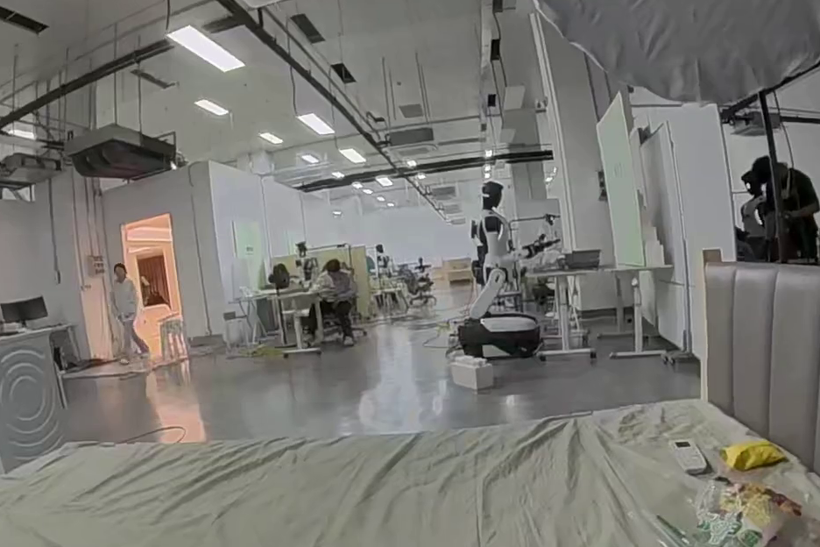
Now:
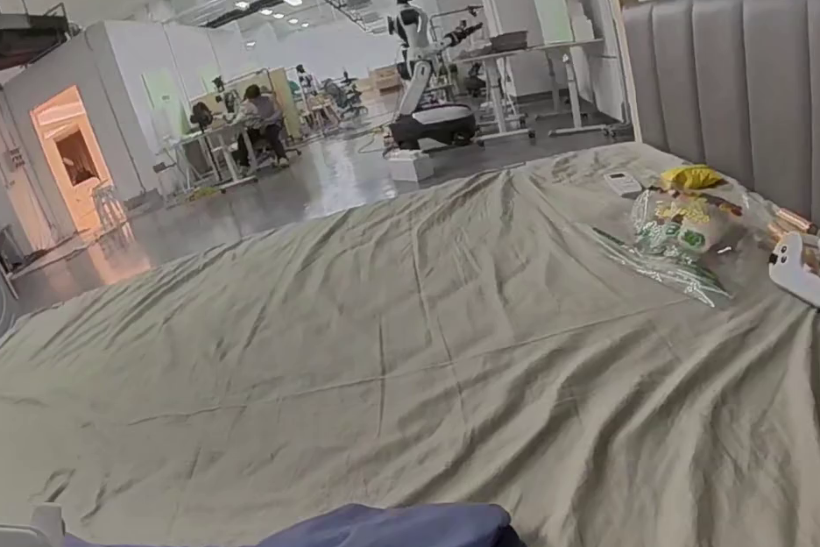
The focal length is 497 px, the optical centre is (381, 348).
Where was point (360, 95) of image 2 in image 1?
[431, 283]
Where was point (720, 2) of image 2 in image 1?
[804, 277]
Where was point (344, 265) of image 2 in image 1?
[407, 506]
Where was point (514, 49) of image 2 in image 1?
[586, 268]
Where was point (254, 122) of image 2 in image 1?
[328, 295]
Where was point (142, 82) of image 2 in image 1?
[231, 229]
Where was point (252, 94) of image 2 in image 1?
[332, 267]
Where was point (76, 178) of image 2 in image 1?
[148, 300]
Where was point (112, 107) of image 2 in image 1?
[198, 244]
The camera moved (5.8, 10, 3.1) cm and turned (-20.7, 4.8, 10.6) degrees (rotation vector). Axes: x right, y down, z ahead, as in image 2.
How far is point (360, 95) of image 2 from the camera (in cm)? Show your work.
Match in image 1: (431, 283)
Lens distortion: too large to triangulate
Depth by eye: about 656.6 cm
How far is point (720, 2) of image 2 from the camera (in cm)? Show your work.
Match in image 1: (804, 277)
Lens distortion: too large to triangulate
Depth by eye: about 56.1 cm
